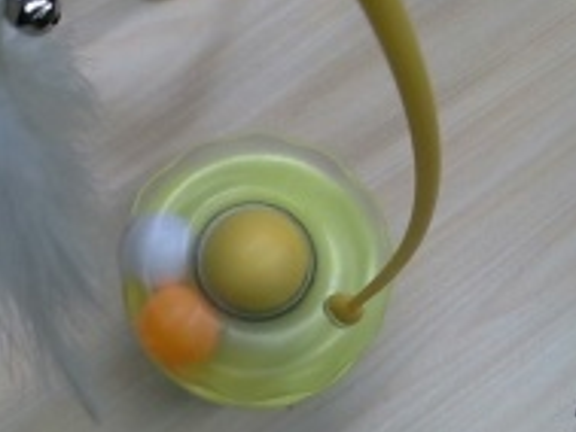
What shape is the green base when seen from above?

It's roughly circular.

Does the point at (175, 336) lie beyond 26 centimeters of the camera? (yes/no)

No

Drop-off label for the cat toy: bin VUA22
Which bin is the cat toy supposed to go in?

It goes in bin VUA22.

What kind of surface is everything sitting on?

It's a pale surface with a wood-grain look.

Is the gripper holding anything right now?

No gripper fingers are visible in the frame, so I can't see it holding anything.

